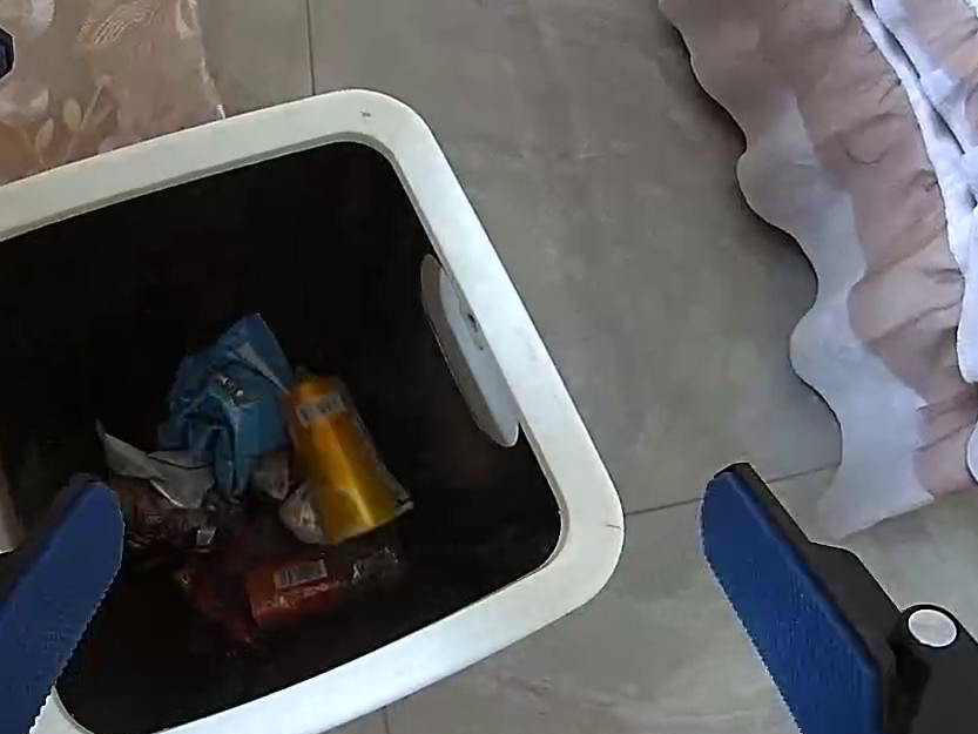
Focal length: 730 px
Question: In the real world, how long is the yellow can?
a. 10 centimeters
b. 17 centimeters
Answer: a. 10 centimeters

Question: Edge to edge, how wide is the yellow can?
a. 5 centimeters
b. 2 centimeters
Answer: a. 5 centimeters

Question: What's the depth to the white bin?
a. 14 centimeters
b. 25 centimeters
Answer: b. 25 centimeters

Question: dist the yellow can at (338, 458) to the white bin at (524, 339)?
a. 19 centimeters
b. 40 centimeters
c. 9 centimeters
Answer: a. 19 centimeters

